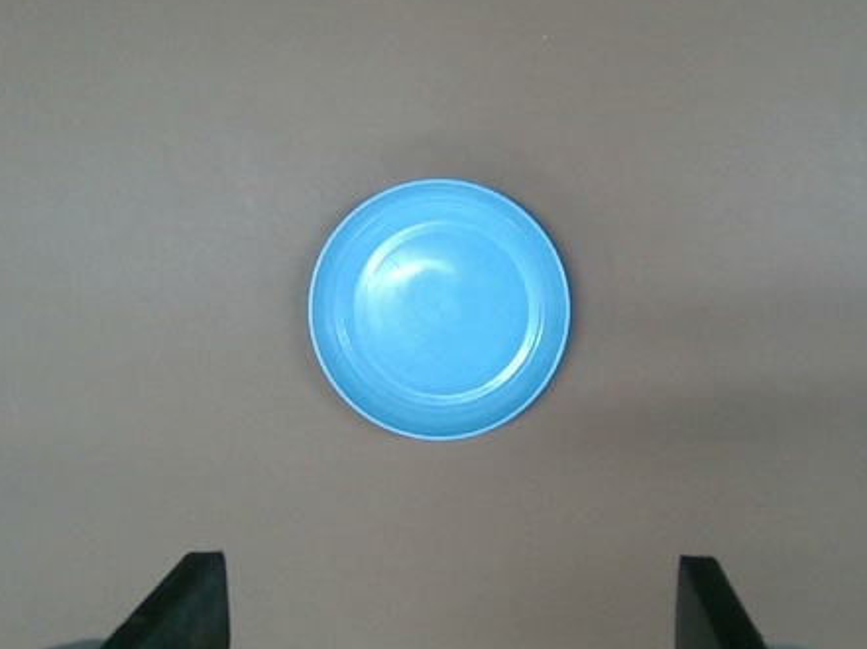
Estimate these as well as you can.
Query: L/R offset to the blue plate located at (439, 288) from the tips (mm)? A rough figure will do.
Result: Left: 38 millimeters
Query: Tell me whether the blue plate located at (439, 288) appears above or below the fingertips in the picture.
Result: Above
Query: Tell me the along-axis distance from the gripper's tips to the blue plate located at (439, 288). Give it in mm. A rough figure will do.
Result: 444 millimeters
